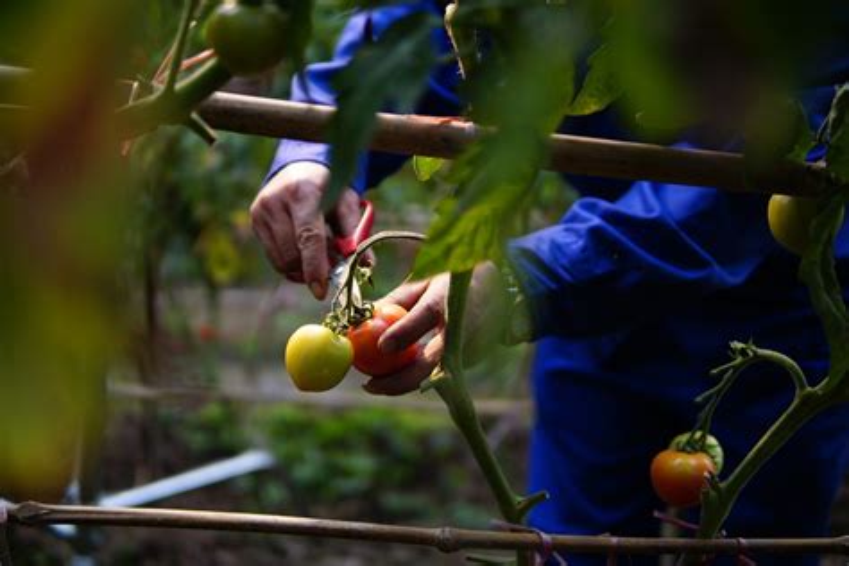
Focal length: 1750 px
Q1. I want to know how far the yellow-orange tomato at pixel (681, 477) is from the camera. Answer in feet. A rough figure will do.
A1. 5 feet

Q2. Quick one: is the red tomato at pixel (371, 339) under 0.084 feet wide? Yes or no?
A2. no

Q3. What depth does the camera see the blue sleeve at pixel (642, 251) at, in feet? A rough figure will do.
A3. 6 feet

Q4. Which is the closer of the two, the red tomato at pixel (371, 339) or the red pruning shears?
A4. the red tomato

